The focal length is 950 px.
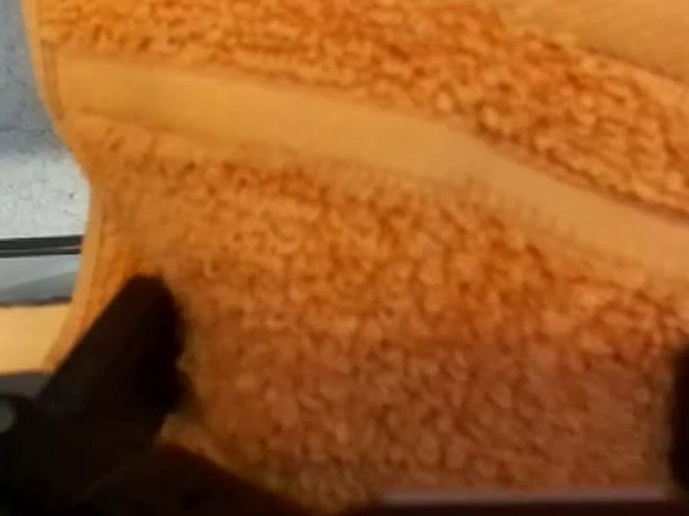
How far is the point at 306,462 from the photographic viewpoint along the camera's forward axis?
0.129m

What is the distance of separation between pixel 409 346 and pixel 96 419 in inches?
1.62

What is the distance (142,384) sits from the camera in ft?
0.403

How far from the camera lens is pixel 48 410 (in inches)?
4.26

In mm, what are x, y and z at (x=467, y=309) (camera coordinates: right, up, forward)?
(16, -6, 125)

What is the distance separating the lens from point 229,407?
0.425 ft

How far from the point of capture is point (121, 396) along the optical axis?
11.6 cm

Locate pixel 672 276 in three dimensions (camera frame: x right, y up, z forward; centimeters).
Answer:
(4.1, -0.2, 12.5)

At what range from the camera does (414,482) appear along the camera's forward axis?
0.424 ft

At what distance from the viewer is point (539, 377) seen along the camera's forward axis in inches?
4.98

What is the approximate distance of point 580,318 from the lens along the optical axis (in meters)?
0.125

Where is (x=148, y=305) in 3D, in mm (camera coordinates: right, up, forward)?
(-27, -6, 129)

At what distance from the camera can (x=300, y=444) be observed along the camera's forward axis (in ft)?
0.421

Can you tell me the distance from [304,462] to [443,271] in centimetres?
3.1
